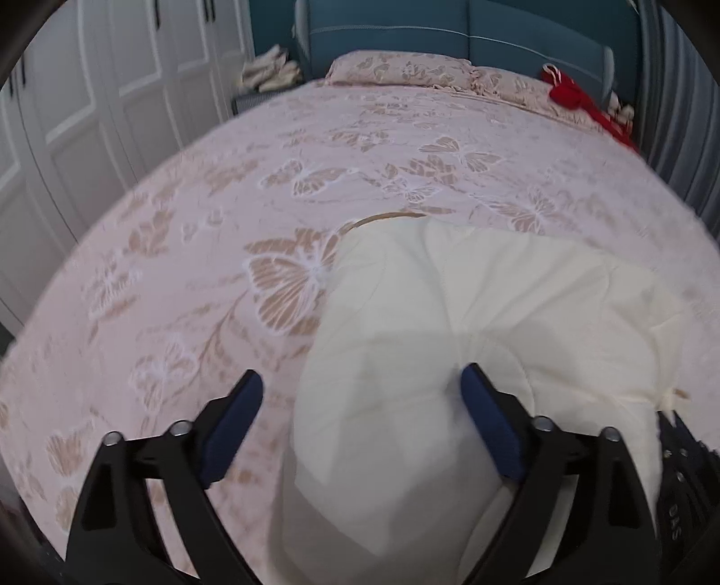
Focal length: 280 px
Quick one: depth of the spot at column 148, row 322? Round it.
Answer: approx. 21 centimetres
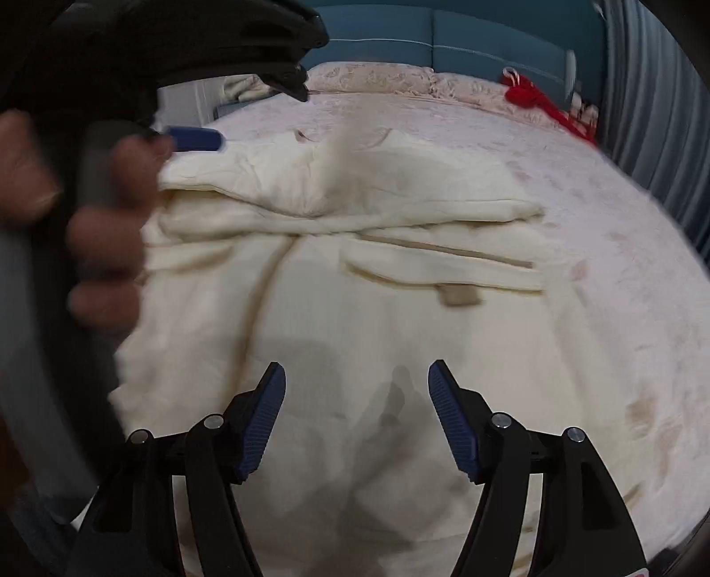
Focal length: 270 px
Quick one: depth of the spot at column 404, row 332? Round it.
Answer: approx. 16 centimetres
